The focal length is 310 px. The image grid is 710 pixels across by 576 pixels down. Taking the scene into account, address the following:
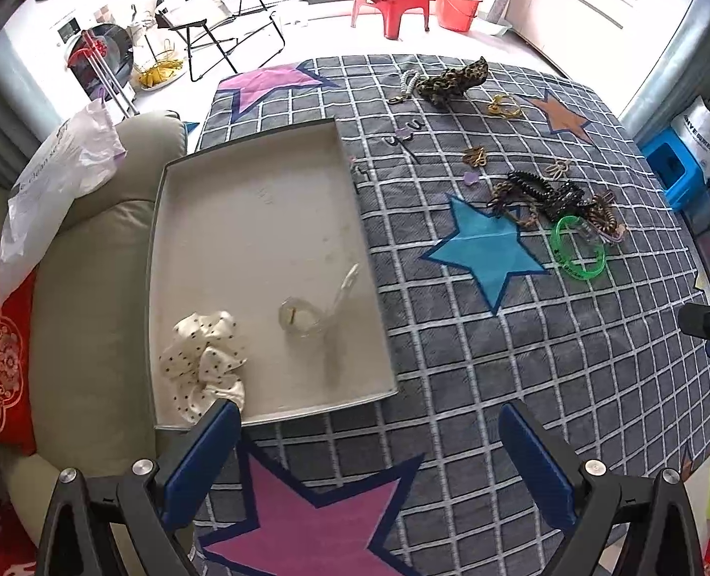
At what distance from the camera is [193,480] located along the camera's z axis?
0.234 feet

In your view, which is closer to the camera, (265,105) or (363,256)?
(363,256)

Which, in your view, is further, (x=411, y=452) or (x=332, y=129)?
(x=332, y=129)

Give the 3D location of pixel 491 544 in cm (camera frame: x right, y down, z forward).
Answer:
(12.3, 23.2, 19.0)

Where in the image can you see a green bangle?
(579, 248)

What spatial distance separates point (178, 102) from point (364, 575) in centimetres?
196.8

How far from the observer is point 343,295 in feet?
0.89

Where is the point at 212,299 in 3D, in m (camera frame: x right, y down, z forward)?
(-0.136, 0.009, 0.274)

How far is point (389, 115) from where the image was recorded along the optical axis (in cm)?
36.0

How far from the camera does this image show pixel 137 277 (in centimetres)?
42.3

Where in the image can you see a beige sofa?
[88,295]

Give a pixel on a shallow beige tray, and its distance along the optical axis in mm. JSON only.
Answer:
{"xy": [245, 209], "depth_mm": 308}

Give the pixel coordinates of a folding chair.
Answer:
[225, 23]

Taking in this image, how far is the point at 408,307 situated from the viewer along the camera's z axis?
0.888 ft

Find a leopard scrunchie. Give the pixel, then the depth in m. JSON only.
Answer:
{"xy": [453, 84], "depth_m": 0.327}

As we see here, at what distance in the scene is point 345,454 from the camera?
0.23 metres

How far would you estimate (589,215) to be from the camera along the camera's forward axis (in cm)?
29.9

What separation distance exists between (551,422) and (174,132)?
748 millimetres

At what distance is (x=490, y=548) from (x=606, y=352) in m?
0.23

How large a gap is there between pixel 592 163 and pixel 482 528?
50.2 centimetres

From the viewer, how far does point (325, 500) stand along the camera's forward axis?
21.5 centimetres

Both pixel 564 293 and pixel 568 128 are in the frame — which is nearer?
pixel 564 293

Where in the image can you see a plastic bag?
(64, 169)
